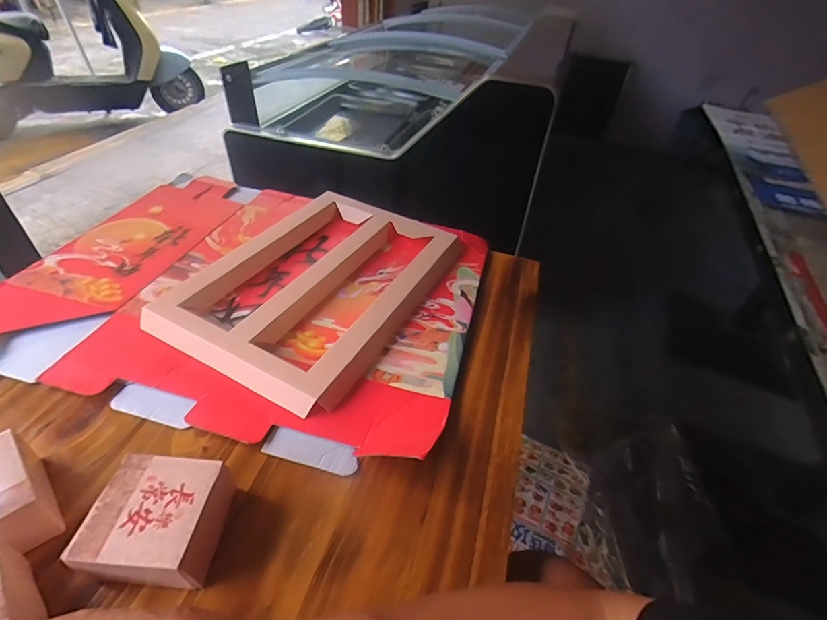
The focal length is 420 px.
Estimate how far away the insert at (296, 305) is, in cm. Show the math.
Endpoints: (140, 325), (460, 245)
Physical size: about 48.4 cm
Size in the image = sqrt((460 - 140)^2 + (325 - 245)^2) = 330 px
Distance = focal length * physical size / size in the image = 420 * 48.4 / 330 = 61.6 cm
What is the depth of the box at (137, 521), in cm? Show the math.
Endpoints: (61, 559), (228, 470)
Physical size: about 15.8 cm
Size in the image = sqrt((228 - 61)^2 + (559 - 470)^2) = 189 px
Distance = focal length * physical size / size in the image = 420 * 15.8 / 189 = 35.1 cm
